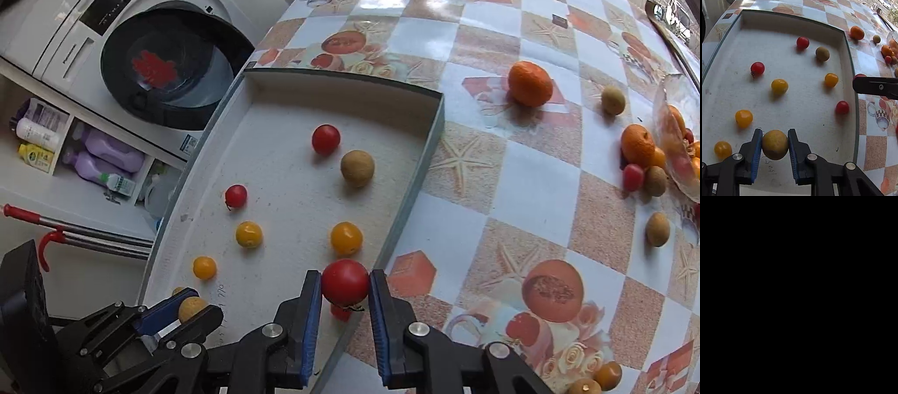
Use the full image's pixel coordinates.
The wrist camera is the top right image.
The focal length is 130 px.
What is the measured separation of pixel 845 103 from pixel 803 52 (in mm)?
111

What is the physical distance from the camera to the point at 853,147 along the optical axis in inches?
5.81

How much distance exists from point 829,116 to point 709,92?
17.6cm

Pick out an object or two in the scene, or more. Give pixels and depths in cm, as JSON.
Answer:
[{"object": "white tray", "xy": [849, 74], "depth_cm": 19.6}, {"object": "brown fruit", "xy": [822, 54], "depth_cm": 20.0}, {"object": "tan-yellow round fruit", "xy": [775, 144], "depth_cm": 9.9}]

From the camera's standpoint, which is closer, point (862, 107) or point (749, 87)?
point (749, 87)

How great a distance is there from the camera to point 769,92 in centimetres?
17.1

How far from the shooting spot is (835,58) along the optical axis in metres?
0.231

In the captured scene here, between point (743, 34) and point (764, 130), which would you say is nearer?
point (764, 130)

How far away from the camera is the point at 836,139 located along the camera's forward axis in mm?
174

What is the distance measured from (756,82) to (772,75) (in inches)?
0.99

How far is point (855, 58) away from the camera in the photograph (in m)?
0.253

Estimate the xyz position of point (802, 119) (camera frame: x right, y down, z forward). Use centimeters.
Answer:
(0.3, 2.9, 16.9)

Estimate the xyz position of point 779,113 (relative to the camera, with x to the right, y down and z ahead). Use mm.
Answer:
(-27, 20, 163)

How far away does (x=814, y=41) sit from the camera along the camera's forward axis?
0.233 m

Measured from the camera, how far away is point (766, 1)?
265 millimetres

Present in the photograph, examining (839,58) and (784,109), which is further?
(839,58)

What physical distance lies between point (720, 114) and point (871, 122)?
247 mm

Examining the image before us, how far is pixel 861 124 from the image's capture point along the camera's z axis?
0.199 m
